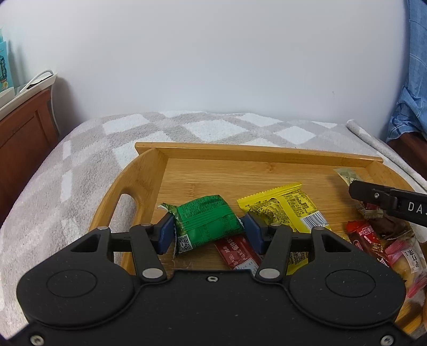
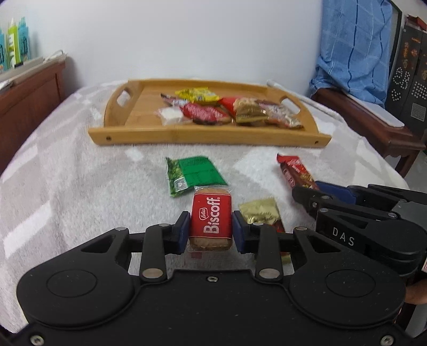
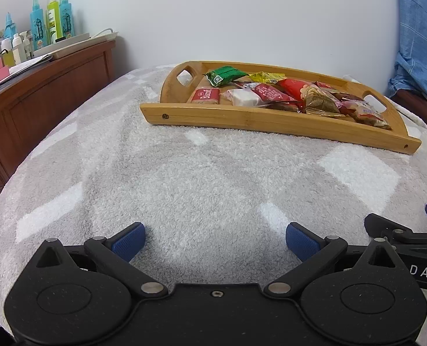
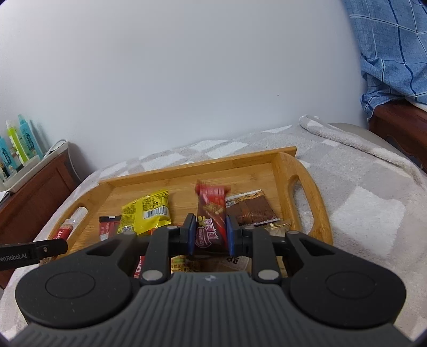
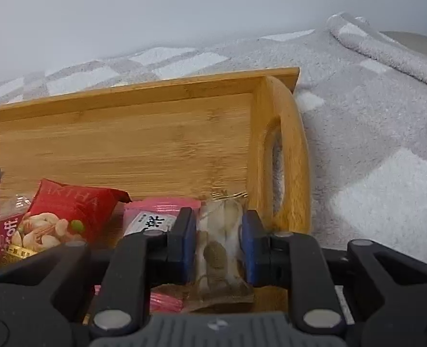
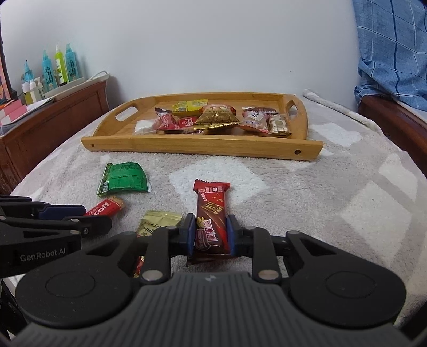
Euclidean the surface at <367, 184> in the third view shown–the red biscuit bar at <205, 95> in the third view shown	22.3 centimetres
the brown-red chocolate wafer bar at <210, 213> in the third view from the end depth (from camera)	15.0 centimetres
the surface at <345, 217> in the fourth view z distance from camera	17.8 centimetres
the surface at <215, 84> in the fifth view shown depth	30.6 centimetres
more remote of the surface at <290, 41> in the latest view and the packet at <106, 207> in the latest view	The surface at <290, 41> in the latest view
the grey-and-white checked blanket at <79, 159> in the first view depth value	26.3 centimetres
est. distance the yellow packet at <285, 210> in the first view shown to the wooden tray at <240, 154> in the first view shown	9.9 centimetres
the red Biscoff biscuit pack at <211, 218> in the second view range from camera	14.0 centimetres
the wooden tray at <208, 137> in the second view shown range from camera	26.8 centimetres
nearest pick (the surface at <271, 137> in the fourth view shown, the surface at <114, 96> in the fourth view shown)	The surface at <271, 137> in the fourth view shown
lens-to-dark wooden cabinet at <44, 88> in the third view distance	30.7 centimetres
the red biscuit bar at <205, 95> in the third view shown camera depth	27.5 centimetres
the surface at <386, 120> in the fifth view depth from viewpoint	26.7 centimetres
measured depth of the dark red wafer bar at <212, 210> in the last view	15.1 centimetres
